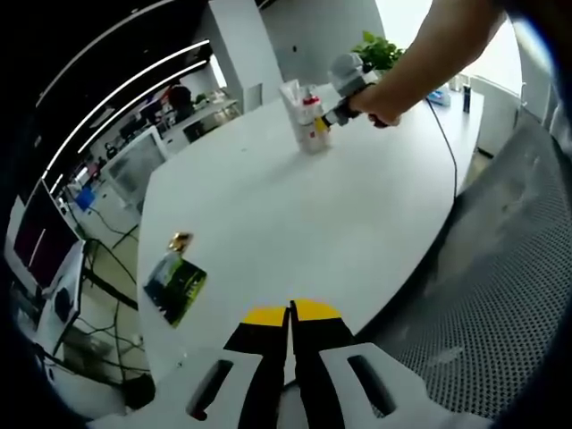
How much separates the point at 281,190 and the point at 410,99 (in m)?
0.293

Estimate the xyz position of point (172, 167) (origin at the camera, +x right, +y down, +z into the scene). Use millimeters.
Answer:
(-552, -221, 760)

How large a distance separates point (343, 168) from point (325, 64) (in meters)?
2.893

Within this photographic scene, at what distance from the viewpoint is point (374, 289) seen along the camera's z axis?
7.87 inches

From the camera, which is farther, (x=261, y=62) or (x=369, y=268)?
(x=261, y=62)

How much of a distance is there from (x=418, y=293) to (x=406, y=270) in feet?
0.120

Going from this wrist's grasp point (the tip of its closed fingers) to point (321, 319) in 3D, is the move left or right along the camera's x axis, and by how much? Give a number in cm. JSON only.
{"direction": "right", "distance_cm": 1.8}

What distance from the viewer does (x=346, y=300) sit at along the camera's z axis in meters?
0.201

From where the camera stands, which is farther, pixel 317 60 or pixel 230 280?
pixel 317 60

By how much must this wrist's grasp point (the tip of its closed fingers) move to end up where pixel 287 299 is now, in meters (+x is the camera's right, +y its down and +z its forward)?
(0.000, 0.058, 0.098)

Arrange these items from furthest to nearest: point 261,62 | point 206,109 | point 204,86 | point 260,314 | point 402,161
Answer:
point 204,86, point 206,109, point 261,62, point 402,161, point 260,314

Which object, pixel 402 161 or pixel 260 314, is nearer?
pixel 260 314

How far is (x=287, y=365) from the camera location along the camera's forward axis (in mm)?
163

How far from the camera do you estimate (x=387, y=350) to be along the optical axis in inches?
5.65

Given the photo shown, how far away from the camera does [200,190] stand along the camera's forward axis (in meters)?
0.489

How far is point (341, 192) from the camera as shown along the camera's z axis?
330 millimetres

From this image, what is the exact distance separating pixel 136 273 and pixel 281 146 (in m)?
1.953

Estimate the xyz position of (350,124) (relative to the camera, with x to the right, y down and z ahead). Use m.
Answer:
(0.196, -0.284, 0.533)

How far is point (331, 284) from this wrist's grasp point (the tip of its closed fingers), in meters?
0.118

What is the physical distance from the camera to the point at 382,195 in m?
0.298

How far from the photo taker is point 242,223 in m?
0.343

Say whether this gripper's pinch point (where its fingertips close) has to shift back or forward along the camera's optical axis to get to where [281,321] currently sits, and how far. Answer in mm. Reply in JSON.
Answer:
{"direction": "back", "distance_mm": 42}

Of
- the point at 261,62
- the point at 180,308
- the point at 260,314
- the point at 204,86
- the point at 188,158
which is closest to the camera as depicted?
the point at 260,314

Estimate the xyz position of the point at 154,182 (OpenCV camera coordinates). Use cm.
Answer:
(-63.7, -14.8, 72.1)

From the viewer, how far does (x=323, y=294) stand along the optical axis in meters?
0.215

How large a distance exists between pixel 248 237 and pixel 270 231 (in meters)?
0.041

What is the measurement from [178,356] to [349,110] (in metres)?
0.499
